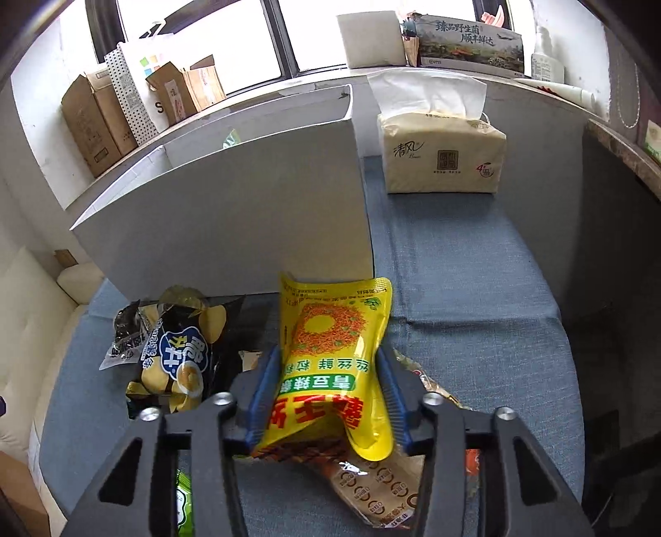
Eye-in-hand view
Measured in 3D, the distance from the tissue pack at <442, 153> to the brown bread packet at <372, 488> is 27 cm.
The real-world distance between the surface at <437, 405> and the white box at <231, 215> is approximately 14 cm.
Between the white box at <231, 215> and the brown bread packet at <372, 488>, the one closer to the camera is the brown bread packet.
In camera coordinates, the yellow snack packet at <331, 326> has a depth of 13 cm.
